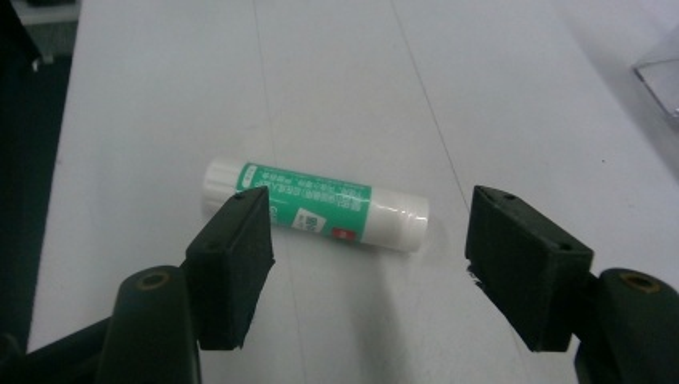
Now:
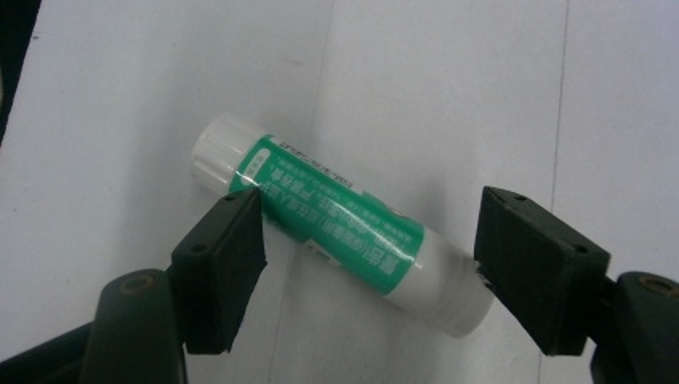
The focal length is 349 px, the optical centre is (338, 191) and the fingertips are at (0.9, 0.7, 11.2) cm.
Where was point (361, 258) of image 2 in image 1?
[337, 207]
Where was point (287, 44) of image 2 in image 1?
[243, 115]
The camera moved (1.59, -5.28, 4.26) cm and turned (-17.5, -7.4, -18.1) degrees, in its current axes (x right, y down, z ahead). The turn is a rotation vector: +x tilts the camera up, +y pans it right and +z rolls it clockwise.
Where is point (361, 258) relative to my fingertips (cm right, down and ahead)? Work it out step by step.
Same point in image 1: (337, 207)
Lens distortion: small
Without the rotation = (337, 207) rotated by (17.5, 7.4, 18.1) degrees = (395, 106)
Shift in y = 106 - 258 = -152 px
Pixels from centre = 106 - 191 = -85 px
Depth = (focal length · move down - pixels from centre · move ahead) / shift = (349 · (-5.28) - (-85) · 4.26) / (-152) = (-1842.72 - (-362.1)) / (-152) = -1480.62 / (-152) = 9.7 cm
Right of the camera = (x - centre x) · depth / focal length = (361 - 338) · 9.7 / 349 = 0.6 cm
Down from the camera = (y - centre y) · depth / focal length = (258 - 191) · 9.7 / 349 = 1.9 cm
Offset = (right, down, depth) - fingertips = (0.6, 1.9, 9.7) - (0.9, 0.7, 11.2) = (-0.3, 1.2, -1.5) cm
Is that point where the fingertips would close? yes
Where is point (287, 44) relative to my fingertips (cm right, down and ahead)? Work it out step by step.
Same point in image 1: (243, 115)
Lens distortion: small
Without the rotation = (243, 115) rotated by (17.5, 7.4, 18.1) degrees = (329, -27)
Shift in y = -27 - 44 = -71 px
Pixels from centre = -27 - 191 = -218 px
Depth = (focal length · move down - pixels from centre · move ahead) / shift = (349 · (-5.28) - (-218) · 4.26) / (-71) = (-1842.72 - (-928.68)) / (-71) = -914.04 / (-71) = 12.9 cm
Right of the camera = (x - centre x) · depth / focal length = (287 - 338) · 12.9 / 349 = -1.9 cm
Down from the camera = (y - centre y) · depth / focal length = (44 - 191) · 12.9 / 349 = -5.4 cm
Offset = (right, down, depth) - fingertips = (-1.9, -5.4, 12.9) - (0.9, 0.7, 11.2) = (-2.8, -6.1, 1.7) cm
Is that point where the fingertips would close? no
